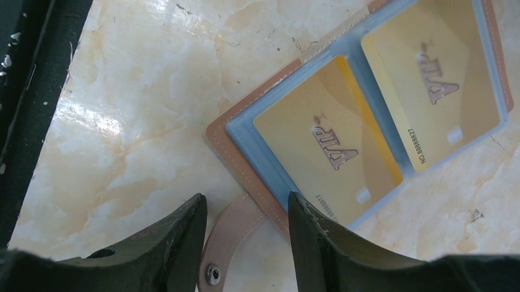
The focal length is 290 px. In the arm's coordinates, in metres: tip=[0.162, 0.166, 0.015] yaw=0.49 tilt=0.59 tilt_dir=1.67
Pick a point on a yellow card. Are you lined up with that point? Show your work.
Yellow card: at (318, 129)
Going straight down, the gripper lands at: (244, 194)
Offset right in the image ≈ 0.035 m
Offset up in the image ≈ 0.036 m
Image right, in the arm's axes = (cos(yaw), sin(yaw)) = (cos(0.49), sin(0.49)) = (0.882, 0.471)
Image up, in the arm's axes = (-sin(yaw), cos(yaw)) = (-0.471, 0.882)
Move = offset right × image right + offset up × image up = 0.035 × (0.882, 0.471) + 0.036 × (-0.471, 0.882) = (0.014, 0.048) m
Target = tip + move = (0.162, 0.166) + (0.014, 0.048) = (0.176, 0.214) m
Distance to move = √(0.014² + 0.048²) = 0.050 m
Lined up (within 0.02 m)? 0.050 ≥ 0.02, so no
